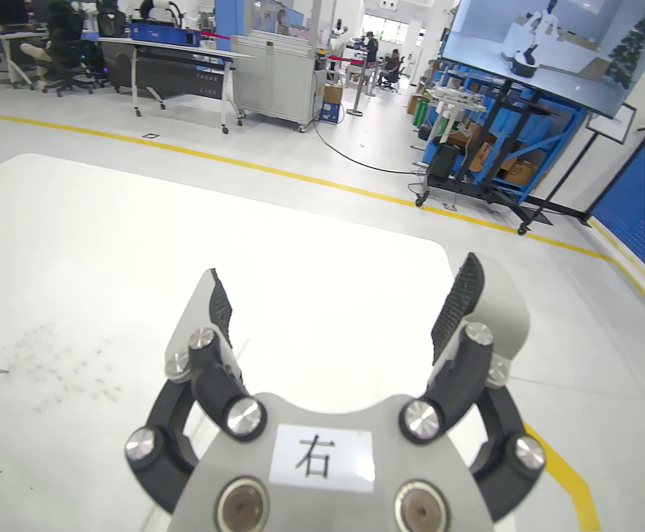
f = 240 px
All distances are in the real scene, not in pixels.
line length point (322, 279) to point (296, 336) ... 0.11m.
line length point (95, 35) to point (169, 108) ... 1.64m.
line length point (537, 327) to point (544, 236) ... 1.26m.
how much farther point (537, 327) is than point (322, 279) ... 0.95m.
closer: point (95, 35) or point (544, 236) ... Point (544, 236).
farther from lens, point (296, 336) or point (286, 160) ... Point (286, 160).
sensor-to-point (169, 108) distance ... 3.18m.
